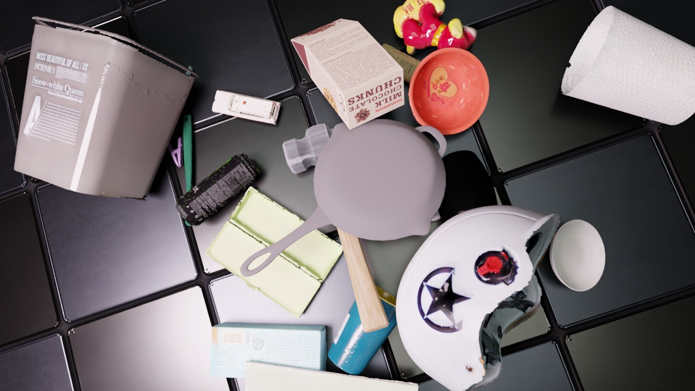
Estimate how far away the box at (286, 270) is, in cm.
79.4
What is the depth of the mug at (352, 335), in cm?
74.3
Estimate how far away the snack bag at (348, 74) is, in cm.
77.9
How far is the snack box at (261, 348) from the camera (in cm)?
76.2
